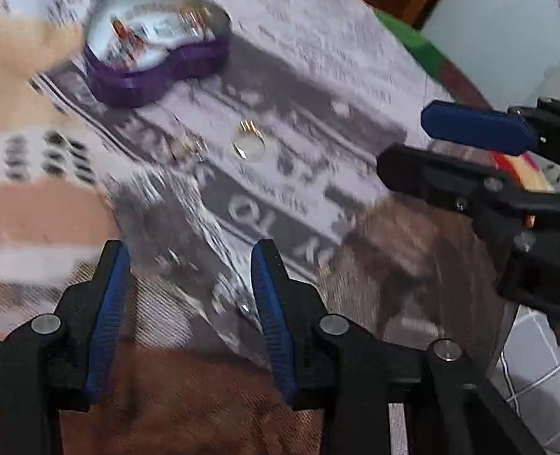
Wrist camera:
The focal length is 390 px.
From the lens, point (108, 170) is about 18.5 centimetres away.
The vector from point (273, 205) to point (375, 26) has a length of 25.1 centimetres.
Checking point (194, 239) against point (375, 26), the farther from the camera turns out to be point (375, 26).
Relative to the camera, point (273, 205) sits at a depth of 20.8 centimetres.
The distance between the lens and point (347, 213) is 21.4 centimetres.
